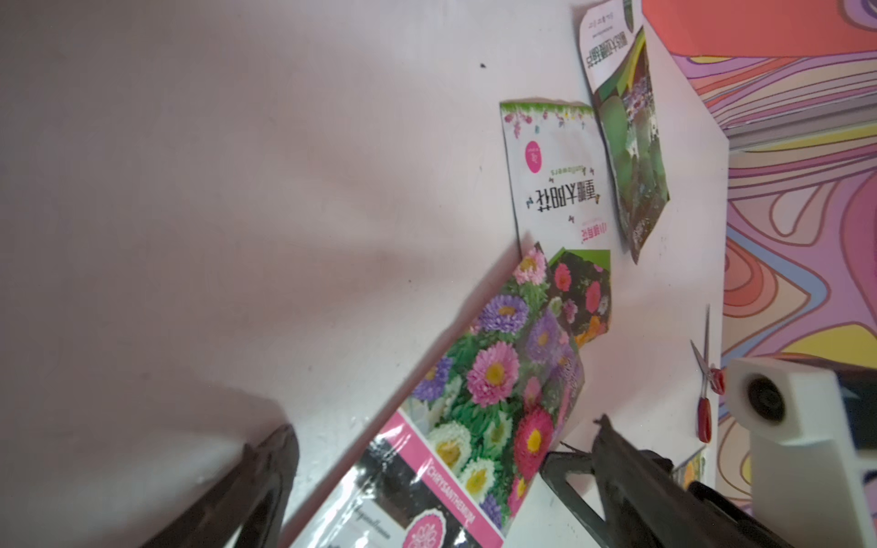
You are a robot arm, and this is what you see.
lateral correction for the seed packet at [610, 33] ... right
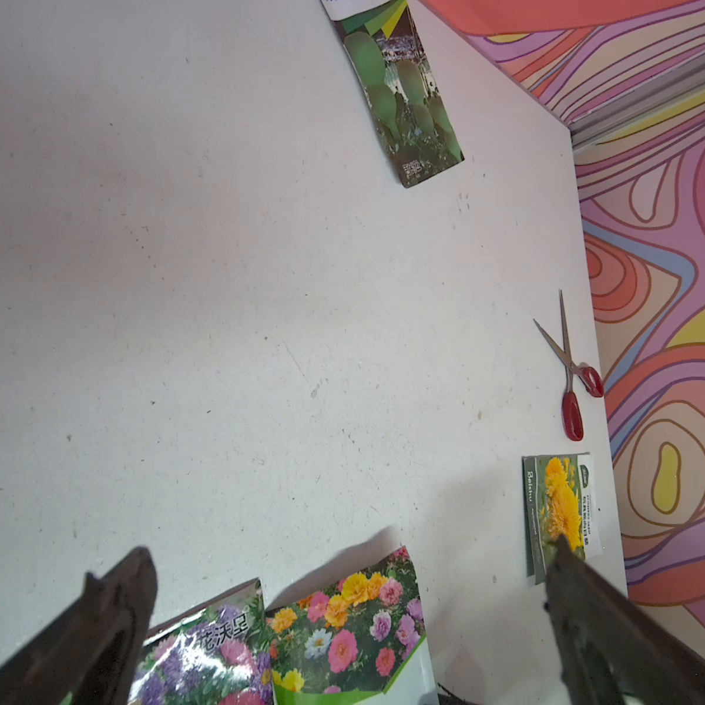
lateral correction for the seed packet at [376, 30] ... right
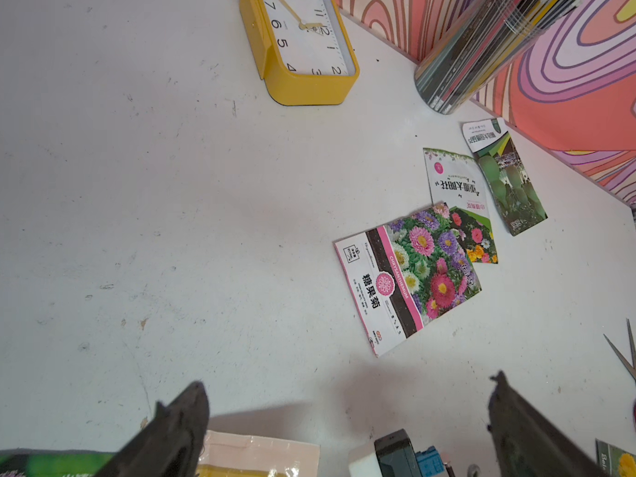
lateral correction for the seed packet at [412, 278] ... right
